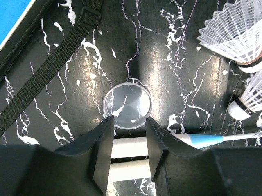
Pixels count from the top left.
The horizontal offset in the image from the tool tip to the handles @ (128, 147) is 0.2 centimeters left.
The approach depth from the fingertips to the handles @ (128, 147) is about 0.8 centimeters.
